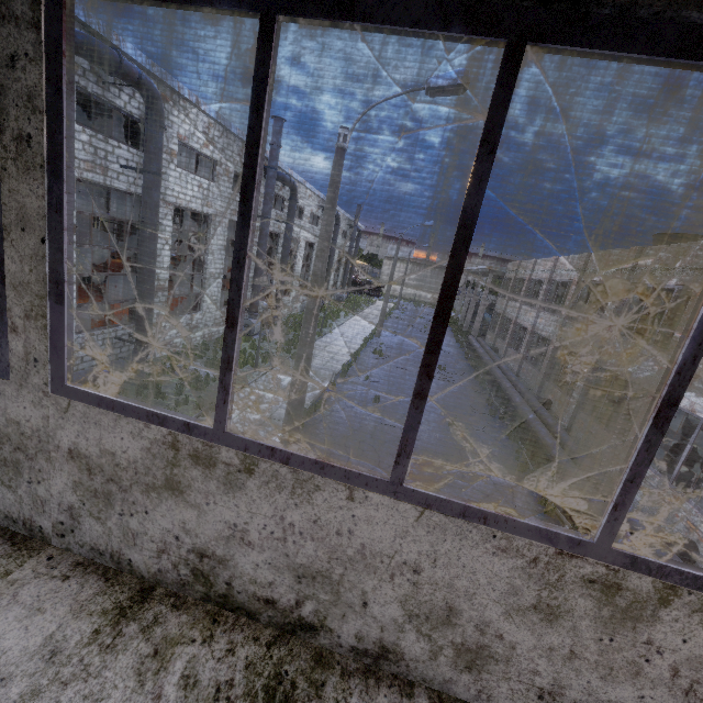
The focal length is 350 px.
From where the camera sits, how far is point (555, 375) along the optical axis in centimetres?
1986

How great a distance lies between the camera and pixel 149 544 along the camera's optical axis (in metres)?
1.58

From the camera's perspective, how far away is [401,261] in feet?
241

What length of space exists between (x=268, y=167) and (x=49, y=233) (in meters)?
22.2

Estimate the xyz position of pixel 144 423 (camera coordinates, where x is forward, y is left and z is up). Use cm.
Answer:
(144, 85, -29)

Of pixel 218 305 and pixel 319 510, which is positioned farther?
pixel 218 305

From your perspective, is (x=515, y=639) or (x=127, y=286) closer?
(x=515, y=639)

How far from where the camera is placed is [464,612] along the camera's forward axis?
1341 mm

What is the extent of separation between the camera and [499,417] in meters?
17.8

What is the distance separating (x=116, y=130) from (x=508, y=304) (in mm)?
32706

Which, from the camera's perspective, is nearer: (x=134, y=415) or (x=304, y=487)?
(x=304, y=487)

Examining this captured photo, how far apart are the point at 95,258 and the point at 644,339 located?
44866 mm

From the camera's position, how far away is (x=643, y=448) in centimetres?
109

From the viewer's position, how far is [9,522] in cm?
173

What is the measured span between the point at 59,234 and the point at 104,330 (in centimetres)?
1464

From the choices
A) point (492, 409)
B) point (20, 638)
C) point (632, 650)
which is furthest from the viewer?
point (492, 409)

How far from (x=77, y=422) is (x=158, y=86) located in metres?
16.4

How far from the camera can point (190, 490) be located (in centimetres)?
147

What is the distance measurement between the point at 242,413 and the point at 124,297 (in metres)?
9.88

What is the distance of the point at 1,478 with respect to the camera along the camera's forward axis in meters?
1.67

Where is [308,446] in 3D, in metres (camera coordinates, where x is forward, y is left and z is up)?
(11.80, 1.46, -3.19)

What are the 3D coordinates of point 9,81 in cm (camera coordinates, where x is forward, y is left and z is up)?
(123, 120, 94)

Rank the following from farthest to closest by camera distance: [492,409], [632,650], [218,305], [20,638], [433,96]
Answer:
[218,305] → [492,409] → [433,96] → [20,638] → [632,650]
